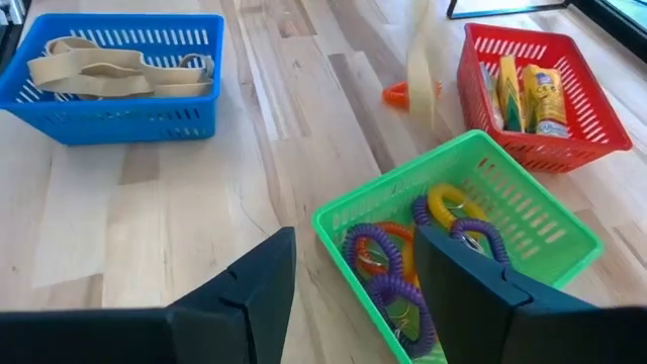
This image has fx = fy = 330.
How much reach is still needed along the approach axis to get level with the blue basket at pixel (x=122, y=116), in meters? Close to 0.155 m.
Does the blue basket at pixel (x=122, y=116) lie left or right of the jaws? Looks like left.
